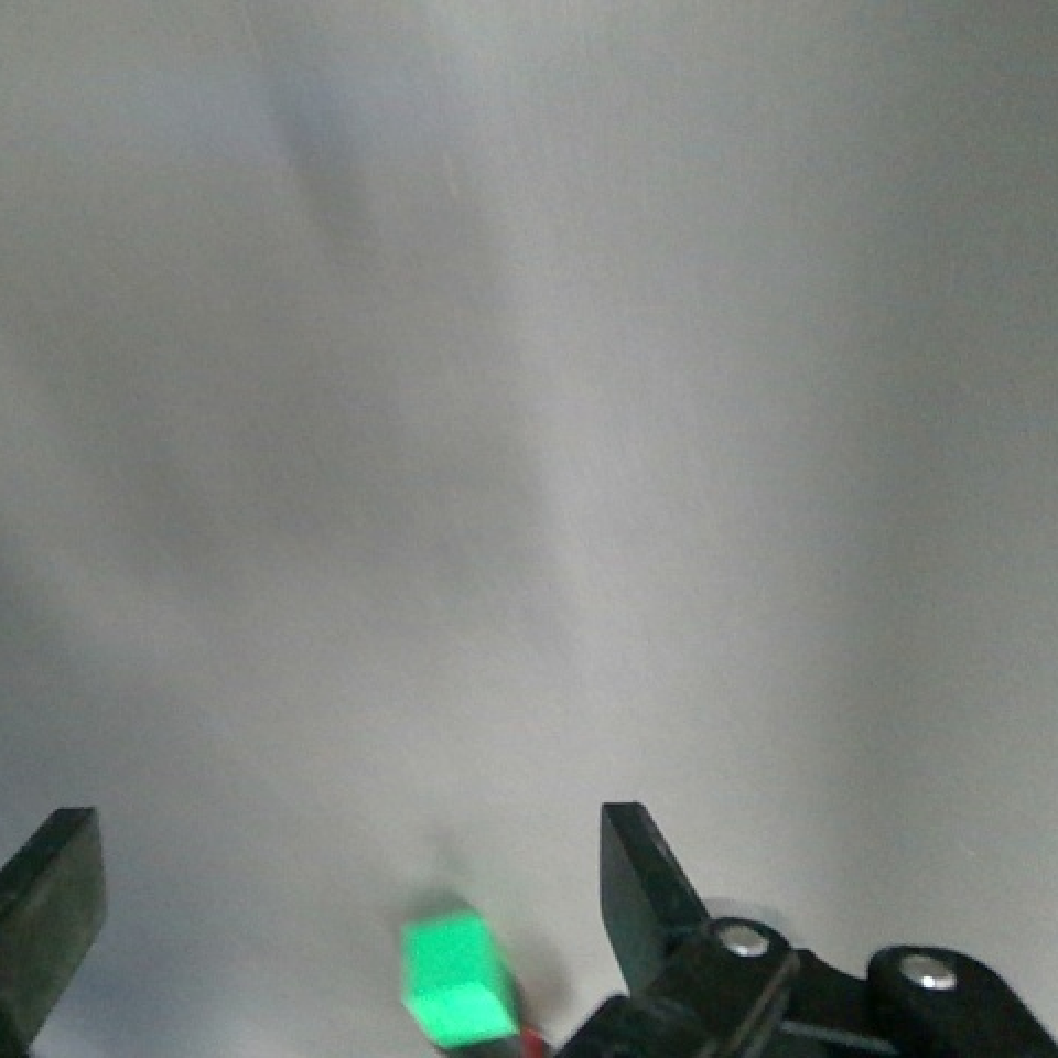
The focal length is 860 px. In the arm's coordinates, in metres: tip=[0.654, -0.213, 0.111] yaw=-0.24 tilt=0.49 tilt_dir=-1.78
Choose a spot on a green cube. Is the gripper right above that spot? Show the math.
Green cube: pixel (457, 997)
Spot straight below the gripper: (363, 533)
Offset right in the picture ≈ 0.029 m
Offset up in the picture ≈ -0.207 m
Picture right, in the arm's axes = (cos(yaw), sin(yaw)) = (cos(-0.24), sin(-0.24)) = (0.971, -0.238)
Picture up, in the arm's axes = (-sin(yaw), cos(yaw)) = (0.238, 0.971)
Move = offset right × picture right + offset up × picture up = 0.029 × (0.971, -0.238) + (-0.207) × (0.238, 0.971) = (-0.021, -0.208) m
Target = tip + move = (0.654, -0.213) + (-0.021, -0.208) = (0.633, -0.421) m
Distance to move = √((-0.021)² + (-0.208)²) = 0.209 m
Lined up (within 0.02 m)? 0.209 ≥ 0.02, so no
